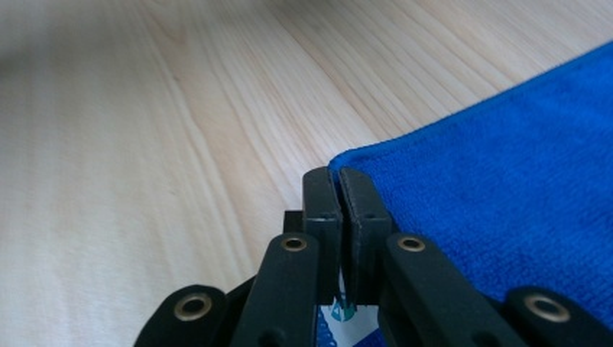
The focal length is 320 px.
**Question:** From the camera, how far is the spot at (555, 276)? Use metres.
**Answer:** 0.086 m

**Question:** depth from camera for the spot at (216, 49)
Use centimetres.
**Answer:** 17.0 cm

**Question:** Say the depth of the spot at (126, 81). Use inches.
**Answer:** 6.3 in

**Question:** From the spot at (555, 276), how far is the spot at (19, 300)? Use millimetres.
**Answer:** 172 mm

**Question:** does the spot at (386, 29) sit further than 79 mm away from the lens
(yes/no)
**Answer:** Yes

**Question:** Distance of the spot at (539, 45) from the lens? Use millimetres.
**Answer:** 161 mm

